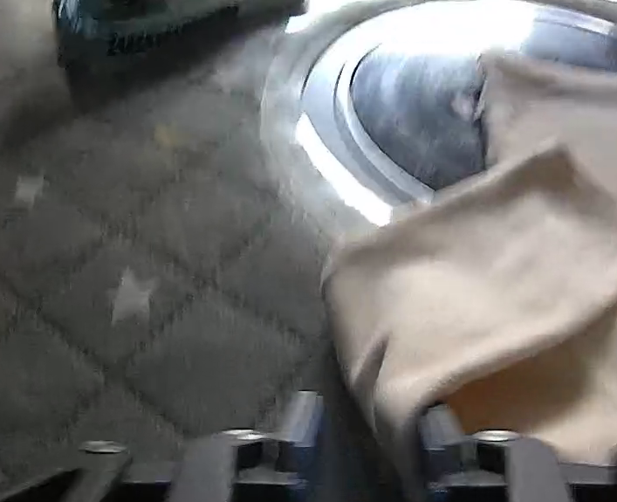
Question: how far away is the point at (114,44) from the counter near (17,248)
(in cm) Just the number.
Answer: 15.8

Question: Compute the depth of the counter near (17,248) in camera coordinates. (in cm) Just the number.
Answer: 27.9

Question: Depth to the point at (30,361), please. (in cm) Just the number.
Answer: 23.5

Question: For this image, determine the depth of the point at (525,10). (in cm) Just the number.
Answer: 42.2

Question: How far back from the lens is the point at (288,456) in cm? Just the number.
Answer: 10.3

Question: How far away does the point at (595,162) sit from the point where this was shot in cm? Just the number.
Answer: 29.6

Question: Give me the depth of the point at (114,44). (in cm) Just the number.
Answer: 37.4

